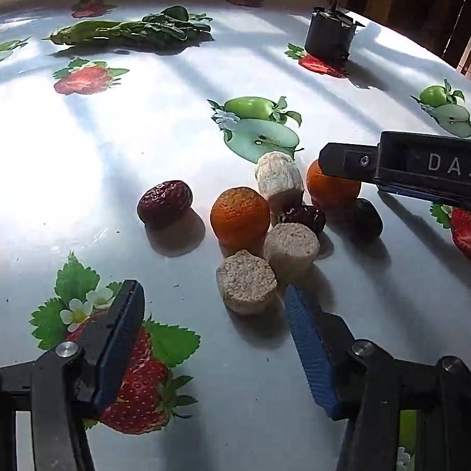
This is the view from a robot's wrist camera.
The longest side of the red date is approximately 3 centimeters.
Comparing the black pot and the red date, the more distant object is the black pot.
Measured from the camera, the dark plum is 17 centimeters away.
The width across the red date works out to 2 centimeters.
